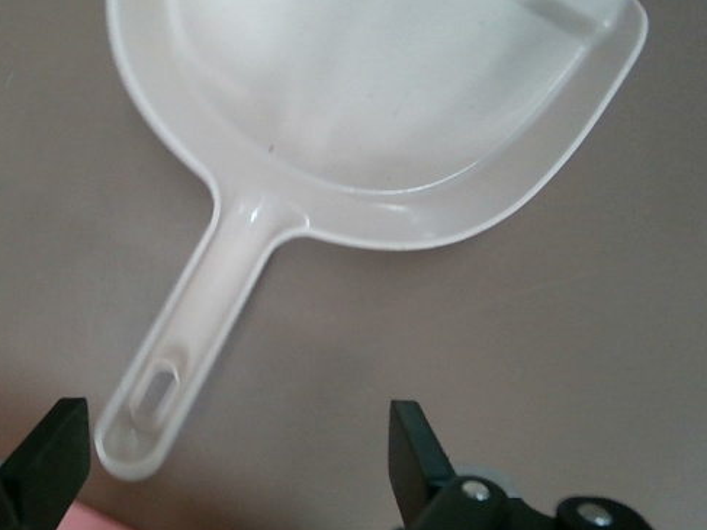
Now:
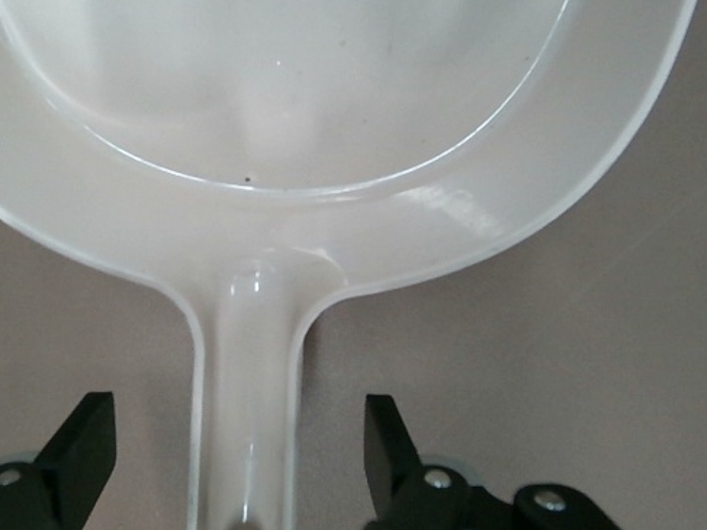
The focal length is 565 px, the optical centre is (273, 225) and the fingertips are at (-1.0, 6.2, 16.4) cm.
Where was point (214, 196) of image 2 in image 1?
[249, 152]
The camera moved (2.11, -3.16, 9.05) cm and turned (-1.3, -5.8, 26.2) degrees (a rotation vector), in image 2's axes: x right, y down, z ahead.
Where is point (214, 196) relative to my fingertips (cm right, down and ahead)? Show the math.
Match in image 1: (249, 152)
Lens distortion: small
With the camera's turn undone = (249, 152) rotated by (1.3, 5.8, -26.2) degrees = (272, 145)
Shift in x = 272 − 214 = 58 px
Pixels from centre = 272 − 273 = -1 px
Depth = (focal length × move right − pixels from centre × move ahead) ÷ shift = (565 × 2.11 − (-1) × 9.05) ÷ 58 = (1192.15 − (-9.05)) ÷ 58 = 1201.2 ÷ 58 = 20.7 cm
Right of the camera = (x − centre x) × depth ÷ focal length = (214 − 273) × 20.7 ÷ 565 = -2.2 cm
Down from the camera = (y − centre y) × depth ÷ focal length = (196 − 225) × 20.7 ÷ 565 = -1.1 cm
From the fingertips = (right, down, depth) − fingertips = (-2.2, -1.1, 20.7) − (-1.0, 6.2, 16.4) = (-1.2, -7.3, 4.3) cm
Would closing now pinch that exact spot? no
